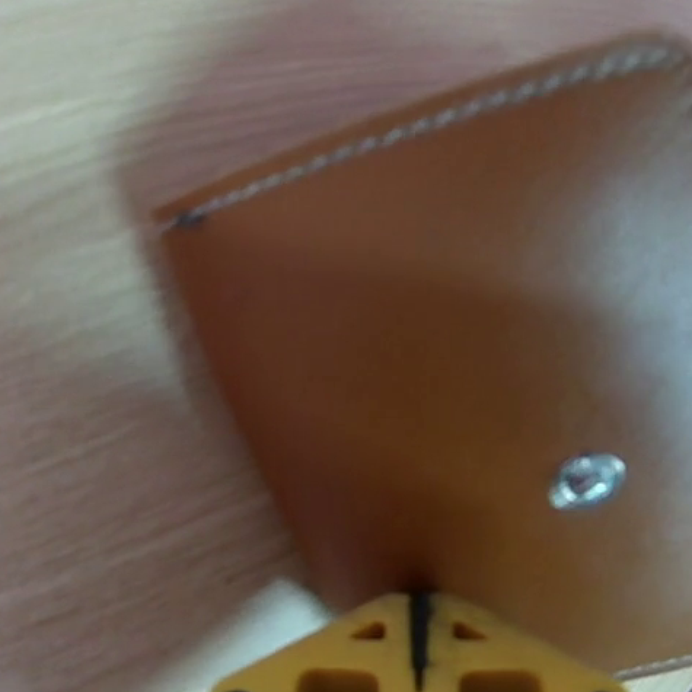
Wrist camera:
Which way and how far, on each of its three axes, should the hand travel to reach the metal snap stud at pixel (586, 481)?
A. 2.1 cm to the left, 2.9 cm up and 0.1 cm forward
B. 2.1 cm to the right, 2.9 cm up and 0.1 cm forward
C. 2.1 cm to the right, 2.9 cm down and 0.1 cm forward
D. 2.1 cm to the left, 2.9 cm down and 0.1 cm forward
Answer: B
